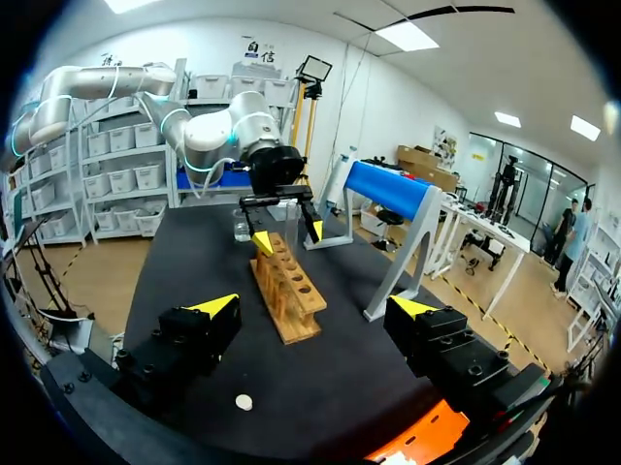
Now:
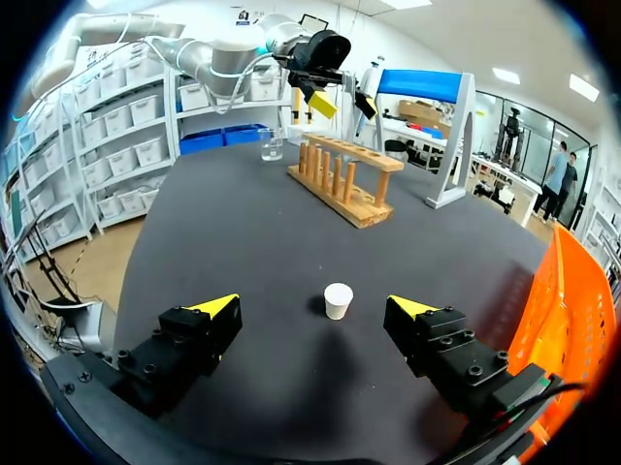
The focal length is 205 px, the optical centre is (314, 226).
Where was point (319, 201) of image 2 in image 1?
[264, 308]
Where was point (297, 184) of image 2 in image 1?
[253, 282]
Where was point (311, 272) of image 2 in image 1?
[239, 377]
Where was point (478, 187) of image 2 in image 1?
[468, 236]
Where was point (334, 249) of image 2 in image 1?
[259, 361]
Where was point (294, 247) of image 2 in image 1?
[233, 354]
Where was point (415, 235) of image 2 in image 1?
[331, 355]
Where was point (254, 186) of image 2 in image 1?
[218, 279]
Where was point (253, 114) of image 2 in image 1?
hidden
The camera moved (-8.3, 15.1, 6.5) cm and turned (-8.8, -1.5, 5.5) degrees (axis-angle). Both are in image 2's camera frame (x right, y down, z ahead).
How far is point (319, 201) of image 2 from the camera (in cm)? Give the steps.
In image 1: (264, 308)
Lens distortion: too large to triangulate
Depth by eye ≈ 32.8 cm
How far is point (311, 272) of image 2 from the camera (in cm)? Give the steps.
In image 1: (239, 377)
Lens distortion: too large to triangulate
Depth by eye ≈ 19.8 cm
